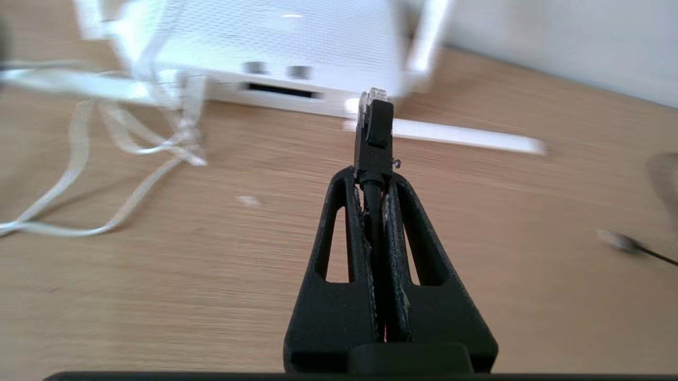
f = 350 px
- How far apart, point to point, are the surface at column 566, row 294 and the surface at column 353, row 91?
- 215 mm
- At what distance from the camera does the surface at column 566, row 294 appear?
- 252 mm
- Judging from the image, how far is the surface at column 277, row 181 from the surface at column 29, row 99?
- 173 mm
